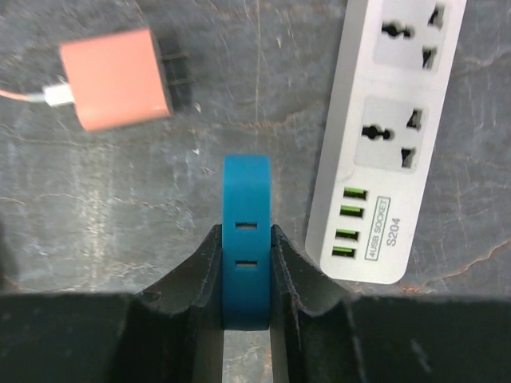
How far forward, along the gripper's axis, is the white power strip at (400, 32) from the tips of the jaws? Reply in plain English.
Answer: Roughly 83 mm ahead of the tips.
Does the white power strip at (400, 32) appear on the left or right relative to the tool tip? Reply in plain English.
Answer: Easy: right.
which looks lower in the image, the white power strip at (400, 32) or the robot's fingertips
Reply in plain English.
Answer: The robot's fingertips are lower in the image.
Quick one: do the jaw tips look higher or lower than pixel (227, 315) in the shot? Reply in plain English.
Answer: The jaw tips are higher in the shot.
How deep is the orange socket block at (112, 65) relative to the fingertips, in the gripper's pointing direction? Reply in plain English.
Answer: About 64 mm, forward only.
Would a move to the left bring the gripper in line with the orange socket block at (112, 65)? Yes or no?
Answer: Yes.
